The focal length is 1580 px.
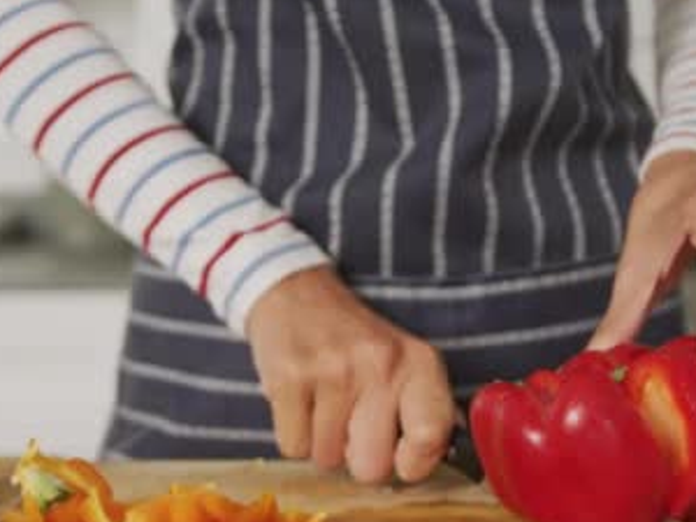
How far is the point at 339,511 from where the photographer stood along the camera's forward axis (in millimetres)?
775

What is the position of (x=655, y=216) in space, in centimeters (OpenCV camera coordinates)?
(16, -2, 81)

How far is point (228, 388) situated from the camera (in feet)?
3.05

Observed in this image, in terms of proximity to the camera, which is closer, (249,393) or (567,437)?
(567,437)

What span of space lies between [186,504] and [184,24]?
37 cm

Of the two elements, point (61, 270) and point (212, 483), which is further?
point (61, 270)

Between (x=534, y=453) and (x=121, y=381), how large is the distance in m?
0.37

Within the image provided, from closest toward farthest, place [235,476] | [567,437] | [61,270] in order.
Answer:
[567,437] < [235,476] < [61,270]

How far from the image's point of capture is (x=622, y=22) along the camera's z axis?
995 mm

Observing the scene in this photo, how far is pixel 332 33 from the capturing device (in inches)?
36.7

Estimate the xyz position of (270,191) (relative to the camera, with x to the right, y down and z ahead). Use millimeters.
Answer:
(-46, -41, 931)

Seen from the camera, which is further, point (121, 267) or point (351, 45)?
point (121, 267)

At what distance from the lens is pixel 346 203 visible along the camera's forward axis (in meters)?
0.91

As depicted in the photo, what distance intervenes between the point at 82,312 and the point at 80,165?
1074 mm

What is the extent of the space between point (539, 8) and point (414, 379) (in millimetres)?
281

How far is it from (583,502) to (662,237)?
17 cm

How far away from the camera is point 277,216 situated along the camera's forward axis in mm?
828

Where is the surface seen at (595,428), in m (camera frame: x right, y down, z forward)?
(0.11, 0.08, 0.71)

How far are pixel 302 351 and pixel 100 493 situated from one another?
0.12m

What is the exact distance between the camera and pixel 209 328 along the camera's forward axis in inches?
36.7

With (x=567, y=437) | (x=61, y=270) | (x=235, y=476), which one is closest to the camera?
(x=567, y=437)

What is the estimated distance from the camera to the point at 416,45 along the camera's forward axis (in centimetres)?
92

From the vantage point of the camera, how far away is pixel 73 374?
1904 millimetres
